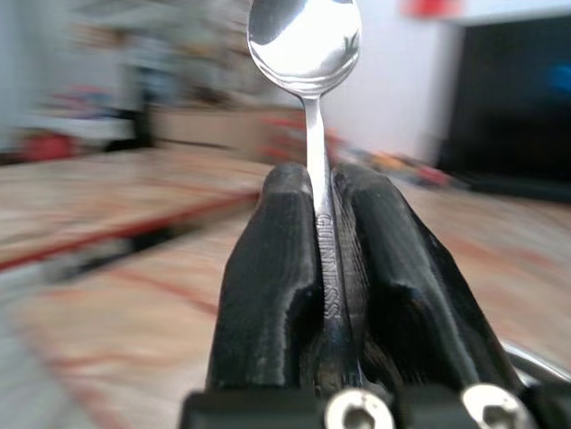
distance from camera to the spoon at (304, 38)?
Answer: Its depth is about 0.117 m.
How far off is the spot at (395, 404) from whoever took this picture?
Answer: It's 0.063 m away.
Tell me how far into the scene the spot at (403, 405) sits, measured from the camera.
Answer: 0.061 m, roughly.
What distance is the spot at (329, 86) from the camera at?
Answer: 0.116 m, roughly.
